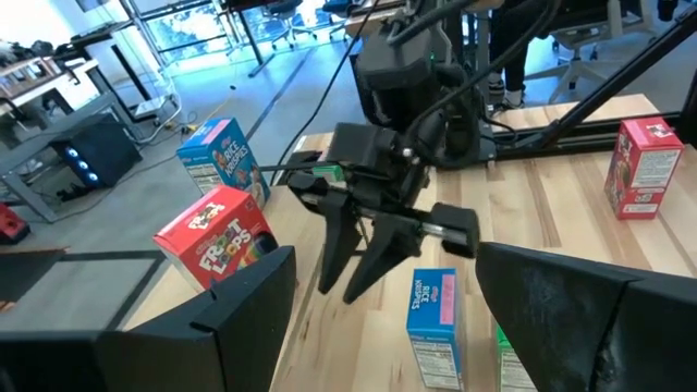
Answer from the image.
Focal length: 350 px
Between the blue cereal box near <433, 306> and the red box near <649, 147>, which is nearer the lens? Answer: The blue cereal box
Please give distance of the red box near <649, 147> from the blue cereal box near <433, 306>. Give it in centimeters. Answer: Around 34.9 centimeters
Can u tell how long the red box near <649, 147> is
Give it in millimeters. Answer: Around 142 millimeters
